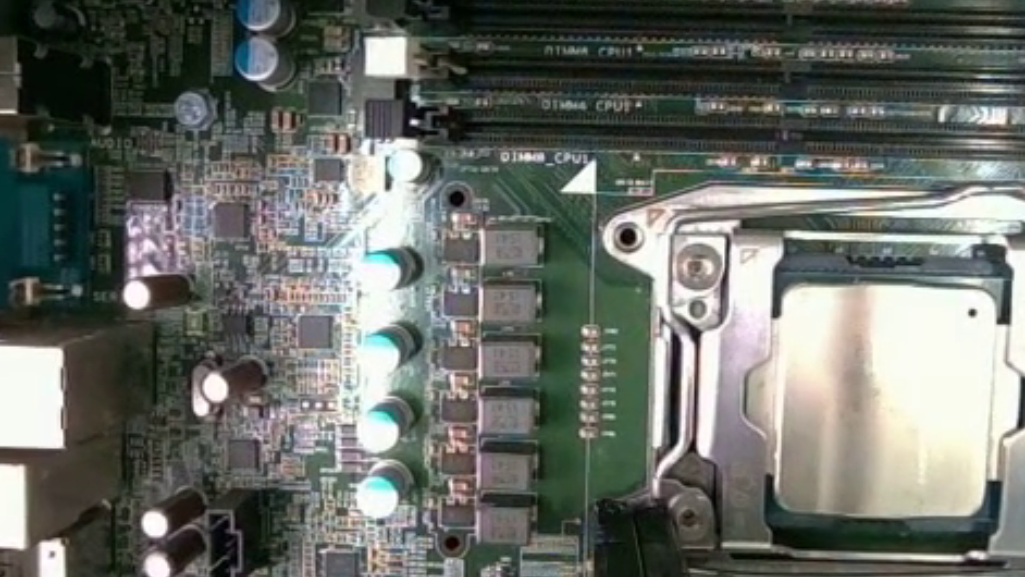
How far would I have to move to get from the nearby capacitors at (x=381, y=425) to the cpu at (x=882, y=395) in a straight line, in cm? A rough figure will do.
9 centimetres
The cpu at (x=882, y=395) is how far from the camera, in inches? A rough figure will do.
6 inches
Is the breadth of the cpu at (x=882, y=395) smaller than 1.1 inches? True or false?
false
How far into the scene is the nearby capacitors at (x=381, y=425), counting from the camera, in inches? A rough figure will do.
6 inches
